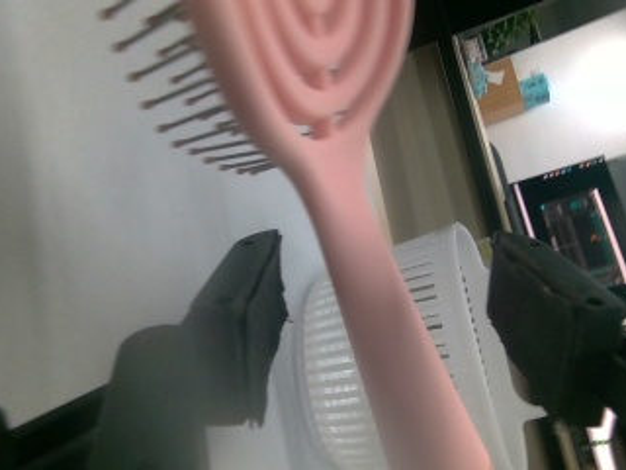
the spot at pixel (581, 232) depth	60 in.
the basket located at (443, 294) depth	8 in.
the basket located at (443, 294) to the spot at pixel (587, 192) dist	66 in.
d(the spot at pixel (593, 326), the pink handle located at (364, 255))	2 in.
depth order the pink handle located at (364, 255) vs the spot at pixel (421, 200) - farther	The spot at pixel (421, 200).
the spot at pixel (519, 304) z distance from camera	3 in.
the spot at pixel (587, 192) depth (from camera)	60 in.
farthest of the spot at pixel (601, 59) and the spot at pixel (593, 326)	The spot at pixel (601, 59).
